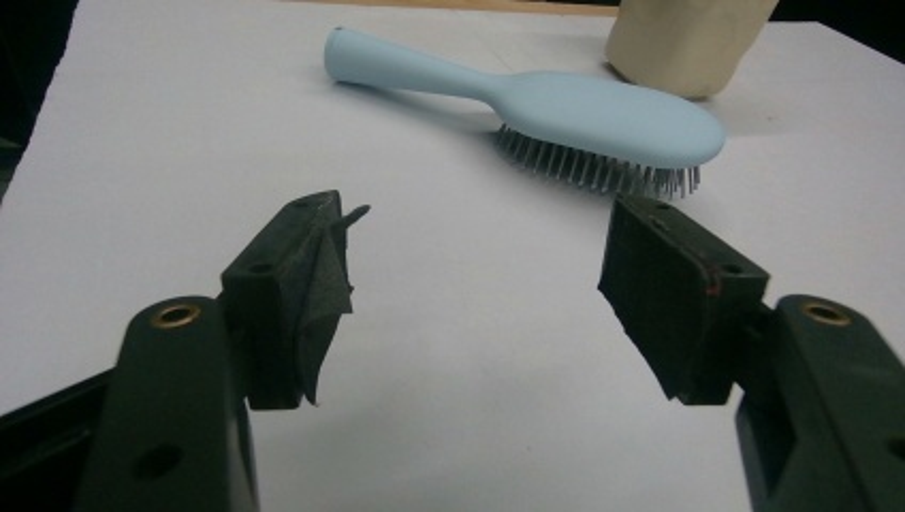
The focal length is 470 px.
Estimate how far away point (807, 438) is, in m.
0.06
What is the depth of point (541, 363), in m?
0.17
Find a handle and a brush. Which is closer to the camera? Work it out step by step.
Handle: pixel (366, 60), depth ≈ 27.0 cm
Brush: pixel (611, 135), depth ≈ 22.3 cm
Comparison: 22.3 < 27.0
Answer: brush
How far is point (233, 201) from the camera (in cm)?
20.2
